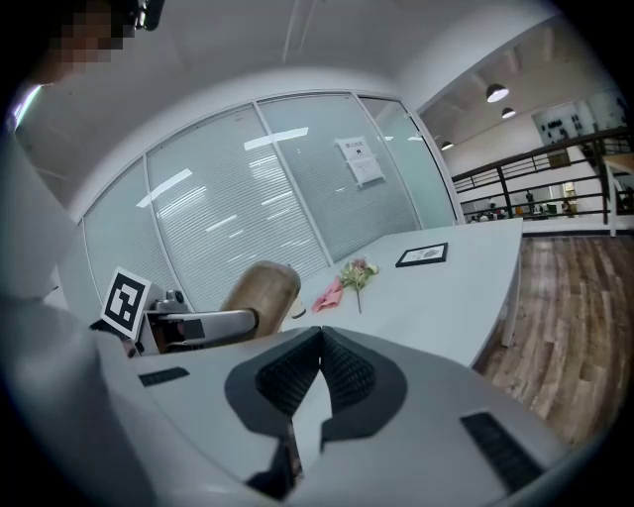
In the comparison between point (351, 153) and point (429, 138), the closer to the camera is point (351, 153).
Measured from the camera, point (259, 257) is 101 cm away.
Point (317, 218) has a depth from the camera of 113 cm.
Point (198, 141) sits 85 cm from the camera.
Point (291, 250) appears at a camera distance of 107 cm.
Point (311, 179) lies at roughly 111 cm from the camera.
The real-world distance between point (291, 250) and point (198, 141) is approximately 121 cm.
